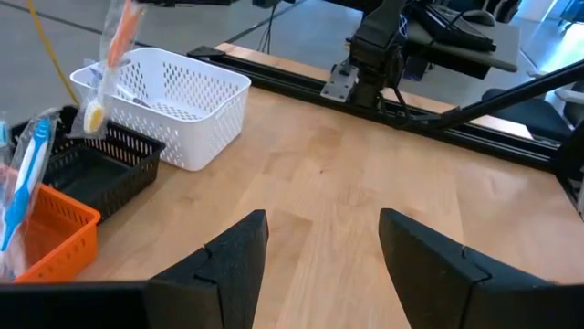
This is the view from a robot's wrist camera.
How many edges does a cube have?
A cube has twelve edges.
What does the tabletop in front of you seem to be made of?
Light-coloured wood
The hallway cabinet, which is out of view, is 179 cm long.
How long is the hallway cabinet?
179 cm
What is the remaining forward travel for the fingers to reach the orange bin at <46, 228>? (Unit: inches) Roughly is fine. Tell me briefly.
Around 6 inches to go.
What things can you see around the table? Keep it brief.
White, black and orange bins, bagged toothbrushes, a robot arm mount, black metal rails, chairs
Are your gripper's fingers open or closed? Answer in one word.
Open
